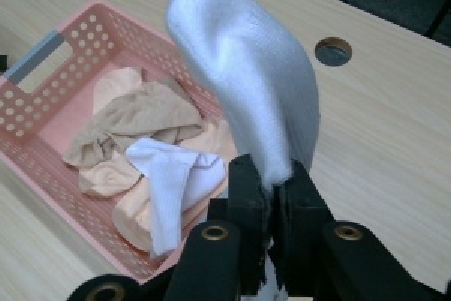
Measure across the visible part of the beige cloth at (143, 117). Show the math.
Real size ≈ 15.4 cm
Opposite edges: (76, 137), (192, 103)
Size in the image = √((192 - 76)² + (137 - 103)²) = 121 px
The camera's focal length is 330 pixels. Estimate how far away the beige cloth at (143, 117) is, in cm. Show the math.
Distance from the camera = focal length × real size / size in the image = 330 × 15.4 / 121 = 42.0 cm
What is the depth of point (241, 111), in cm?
10.0
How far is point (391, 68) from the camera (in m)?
0.42
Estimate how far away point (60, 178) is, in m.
0.39
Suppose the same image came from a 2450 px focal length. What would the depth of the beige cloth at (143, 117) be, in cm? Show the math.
Distance from the camera = focal length × real size / size in the image = 2450 × 15.4 / 121 = 311.8 cm
